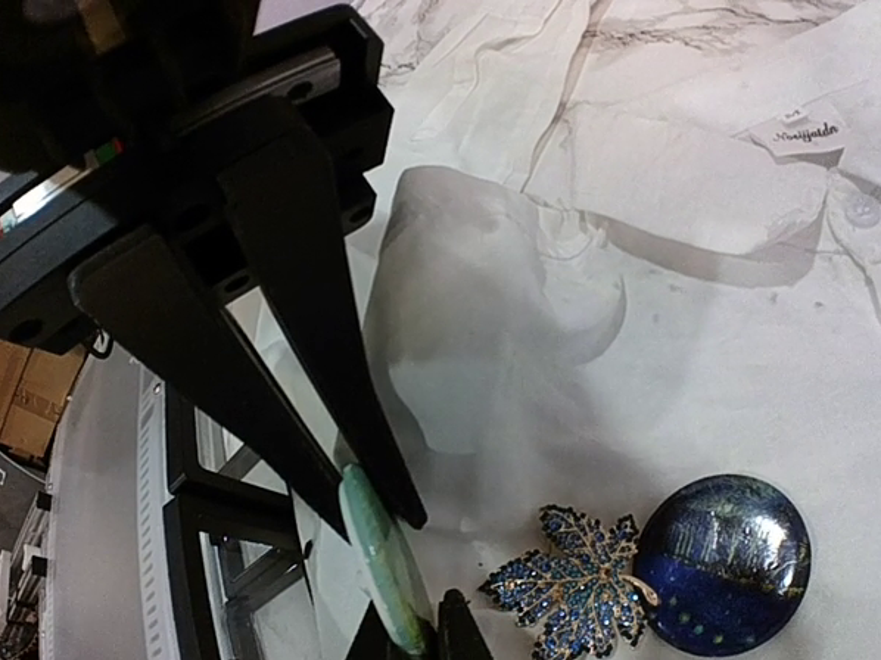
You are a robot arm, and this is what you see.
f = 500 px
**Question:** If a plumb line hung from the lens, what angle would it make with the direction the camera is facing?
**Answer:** 45 deg

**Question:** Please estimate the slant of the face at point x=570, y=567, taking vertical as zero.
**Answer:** 66 deg

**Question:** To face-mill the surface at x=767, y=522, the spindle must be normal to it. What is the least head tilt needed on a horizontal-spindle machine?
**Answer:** 81 deg

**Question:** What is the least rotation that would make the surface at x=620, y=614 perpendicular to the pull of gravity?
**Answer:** 15 deg

